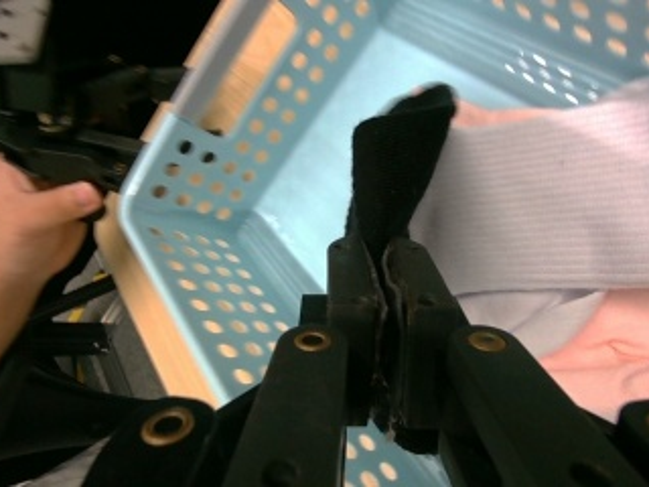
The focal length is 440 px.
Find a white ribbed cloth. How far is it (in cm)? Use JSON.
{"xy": [583, 197], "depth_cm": 16.9}
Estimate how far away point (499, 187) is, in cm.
18.9
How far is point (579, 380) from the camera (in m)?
0.166
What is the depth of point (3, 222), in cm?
27.7
